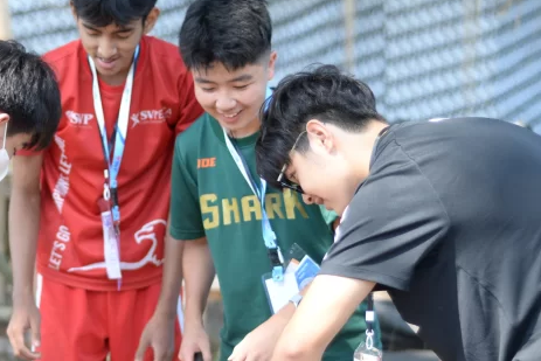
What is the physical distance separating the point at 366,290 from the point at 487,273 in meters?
0.22

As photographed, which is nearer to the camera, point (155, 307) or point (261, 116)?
point (261, 116)

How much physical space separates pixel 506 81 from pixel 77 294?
7.44 meters

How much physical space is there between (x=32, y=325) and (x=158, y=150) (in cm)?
67

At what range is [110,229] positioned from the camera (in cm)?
366

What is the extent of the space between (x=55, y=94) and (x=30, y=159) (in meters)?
1.00

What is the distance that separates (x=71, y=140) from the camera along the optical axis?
363cm

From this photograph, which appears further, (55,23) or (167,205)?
(55,23)

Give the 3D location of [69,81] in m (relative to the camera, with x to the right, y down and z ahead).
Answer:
(-0.60, -0.30, 3.63)

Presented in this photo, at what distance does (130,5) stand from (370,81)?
7.05 meters

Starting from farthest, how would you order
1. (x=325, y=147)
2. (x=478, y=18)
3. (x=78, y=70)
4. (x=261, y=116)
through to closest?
(x=478, y=18)
(x=78, y=70)
(x=261, y=116)
(x=325, y=147)

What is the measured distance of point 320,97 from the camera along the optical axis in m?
2.51

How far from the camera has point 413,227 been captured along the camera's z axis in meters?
2.21

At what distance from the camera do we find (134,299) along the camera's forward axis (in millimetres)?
3696

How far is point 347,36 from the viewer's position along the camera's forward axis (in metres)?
9.02

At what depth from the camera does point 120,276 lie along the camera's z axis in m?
3.66

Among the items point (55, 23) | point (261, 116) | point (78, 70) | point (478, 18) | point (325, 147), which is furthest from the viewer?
point (478, 18)

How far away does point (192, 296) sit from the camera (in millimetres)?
3465

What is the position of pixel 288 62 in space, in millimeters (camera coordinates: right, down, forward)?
(136, -933, 9784)

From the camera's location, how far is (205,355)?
341 cm

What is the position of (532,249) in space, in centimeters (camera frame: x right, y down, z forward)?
(47, 12, 225)

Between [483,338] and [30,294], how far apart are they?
180 cm

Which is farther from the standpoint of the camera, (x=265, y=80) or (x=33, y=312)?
(x=33, y=312)
